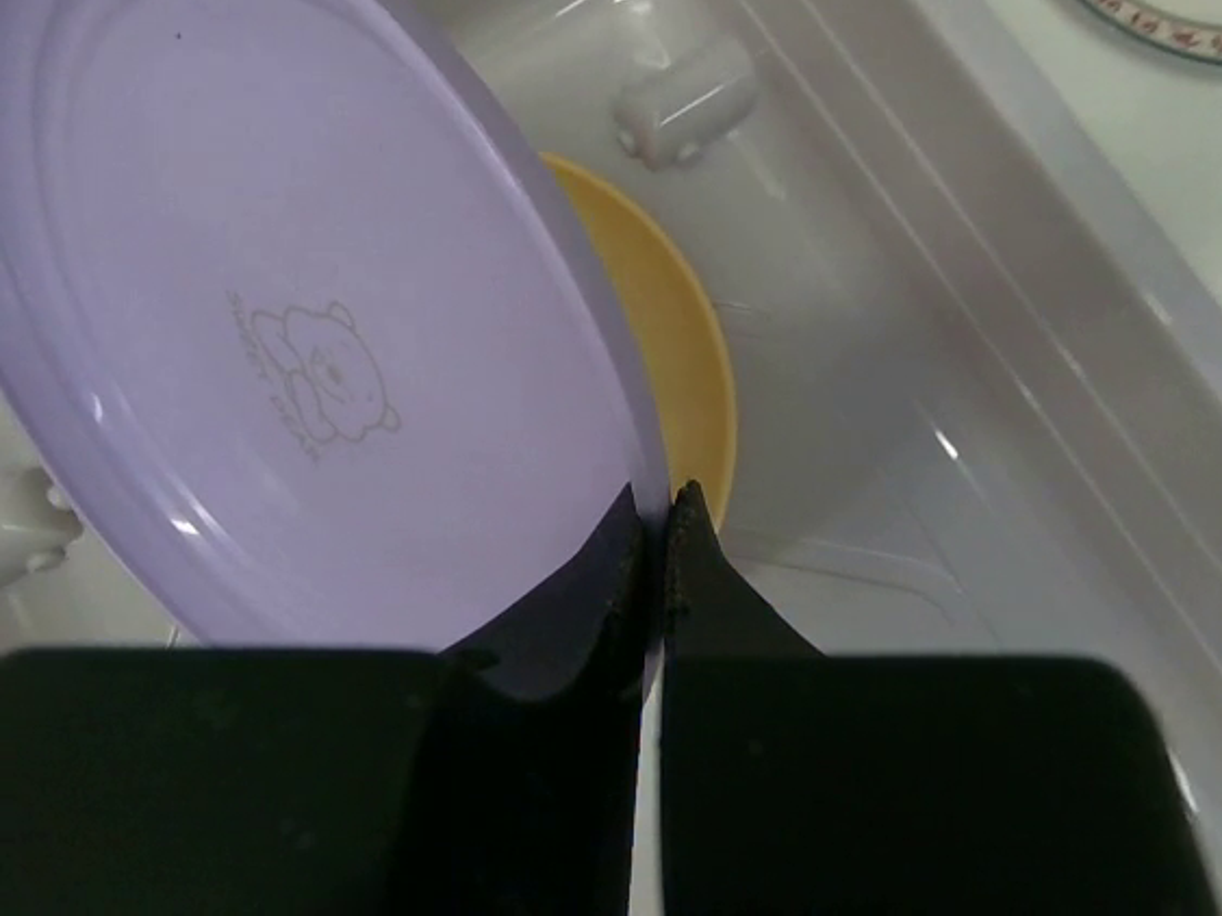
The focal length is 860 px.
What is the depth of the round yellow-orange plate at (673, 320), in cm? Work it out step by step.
Physical size ≈ 10.9 cm
Edge pixels: (609, 183), (730, 493)
Size in pixels = √((730 − 609)² + (493 − 183)²) = 333 px
Distance from the camera = focal length × physical size / size in pixels = 860 × 10.9 / 333 = 28.2 cm
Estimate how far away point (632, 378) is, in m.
0.120
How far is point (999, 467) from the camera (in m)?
0.288
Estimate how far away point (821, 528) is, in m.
0.291
